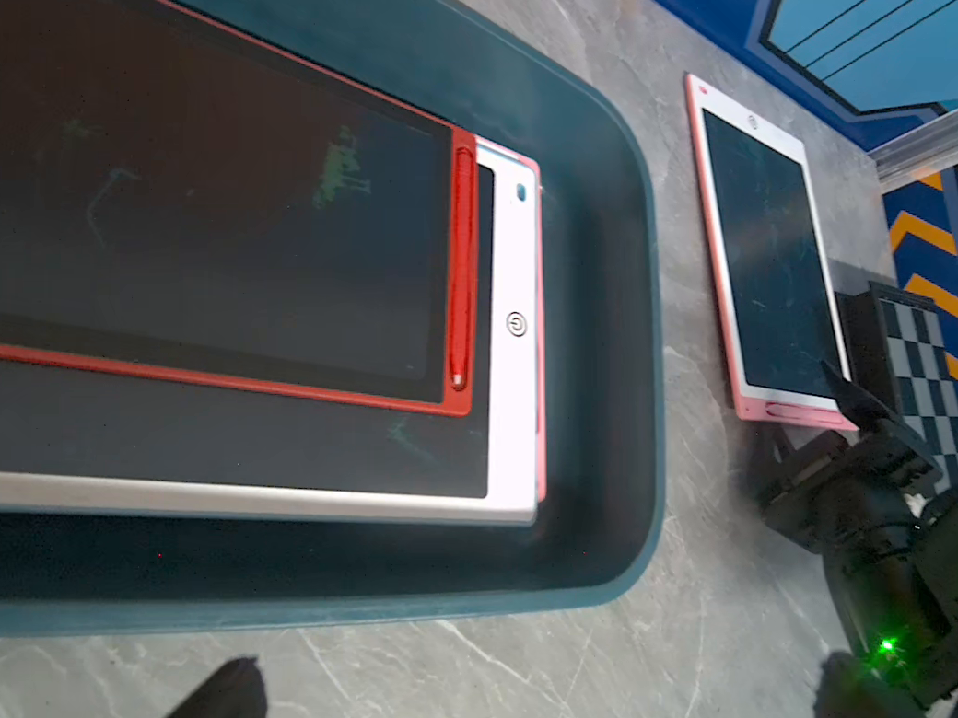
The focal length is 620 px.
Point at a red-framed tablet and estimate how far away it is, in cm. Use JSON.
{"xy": [138, 179], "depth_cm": 23.3}
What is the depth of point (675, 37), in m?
0.546
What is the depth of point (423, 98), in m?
0.335
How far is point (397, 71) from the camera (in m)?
0.320
